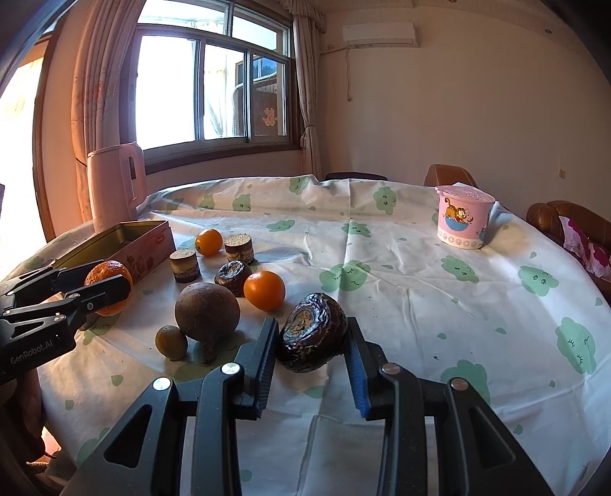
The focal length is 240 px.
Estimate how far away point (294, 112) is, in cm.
207.5
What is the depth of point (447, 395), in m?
0.058
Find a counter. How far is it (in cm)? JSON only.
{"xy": [420, 290], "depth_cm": 21.7}
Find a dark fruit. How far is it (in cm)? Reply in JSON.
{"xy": [311, 332], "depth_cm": 9.9}
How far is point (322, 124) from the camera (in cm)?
227.2
